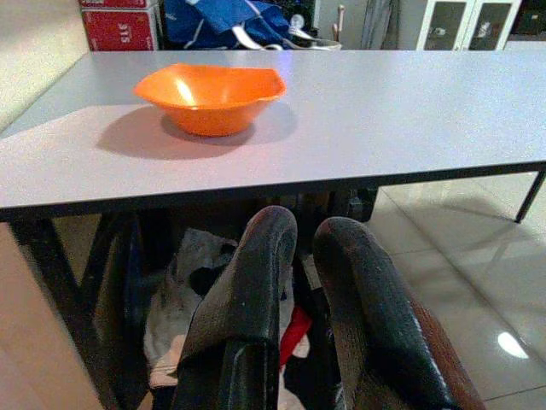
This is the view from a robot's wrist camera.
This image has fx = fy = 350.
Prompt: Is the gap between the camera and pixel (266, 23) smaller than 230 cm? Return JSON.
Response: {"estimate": true}

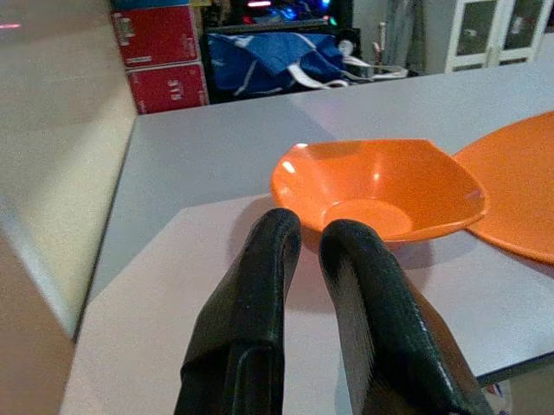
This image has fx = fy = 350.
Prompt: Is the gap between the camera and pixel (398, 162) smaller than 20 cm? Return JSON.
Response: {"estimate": false}

